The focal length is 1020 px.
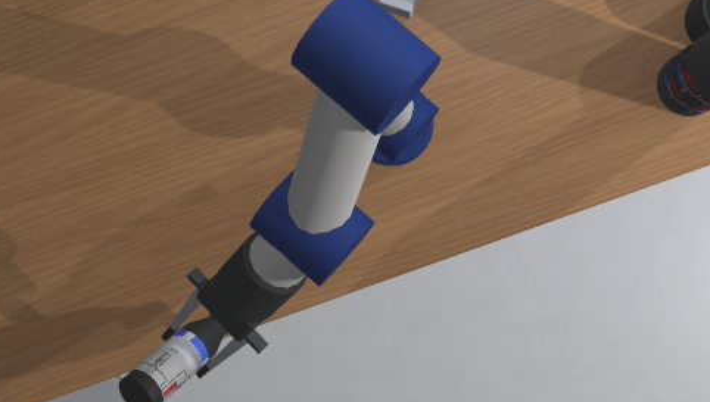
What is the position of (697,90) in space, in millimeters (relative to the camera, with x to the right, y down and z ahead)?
(359, -116, 1055)

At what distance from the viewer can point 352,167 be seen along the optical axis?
814mm

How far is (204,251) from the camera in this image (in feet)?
4.059

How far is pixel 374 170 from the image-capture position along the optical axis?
4.015ft

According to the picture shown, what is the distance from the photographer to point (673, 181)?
2.063m

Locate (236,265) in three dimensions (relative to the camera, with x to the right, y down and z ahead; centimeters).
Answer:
(-11.1, 6.1, 96.4)

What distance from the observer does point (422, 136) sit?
3.890 ft

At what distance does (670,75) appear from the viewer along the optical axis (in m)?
1.127

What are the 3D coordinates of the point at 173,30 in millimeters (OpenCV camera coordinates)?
(-221, -208, 1248)

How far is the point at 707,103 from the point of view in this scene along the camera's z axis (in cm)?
108.3

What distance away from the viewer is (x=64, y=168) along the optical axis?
1253 millimetres

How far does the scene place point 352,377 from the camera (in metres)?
2.103
